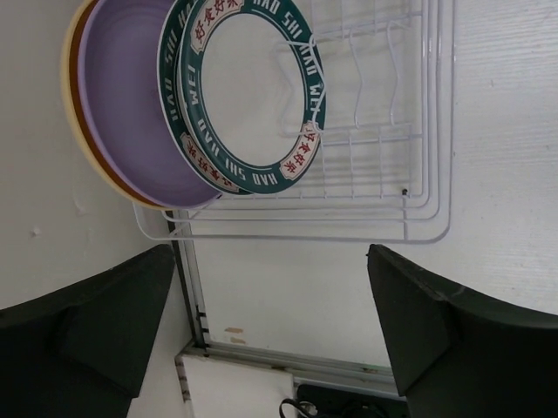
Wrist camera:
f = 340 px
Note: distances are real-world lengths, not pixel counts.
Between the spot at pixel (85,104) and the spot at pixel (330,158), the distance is 24.9 cm.
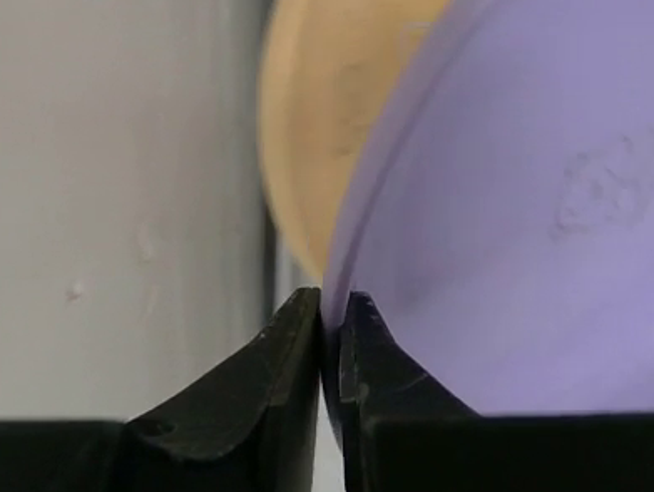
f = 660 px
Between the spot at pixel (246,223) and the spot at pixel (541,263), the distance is 36.2 cm.
